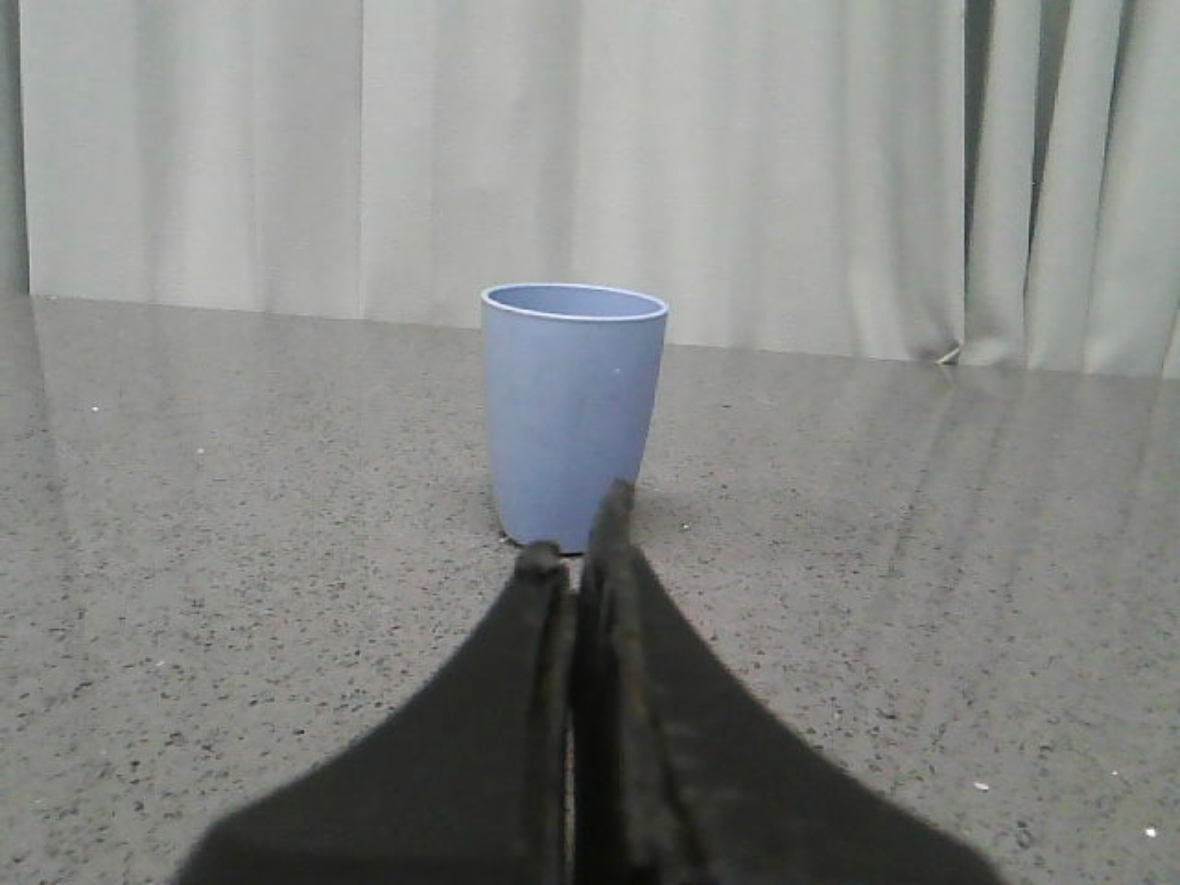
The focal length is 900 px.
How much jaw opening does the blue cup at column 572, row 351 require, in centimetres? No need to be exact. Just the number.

7

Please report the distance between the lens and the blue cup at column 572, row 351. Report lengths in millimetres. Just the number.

344

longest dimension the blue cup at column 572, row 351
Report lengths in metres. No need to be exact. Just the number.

0.12

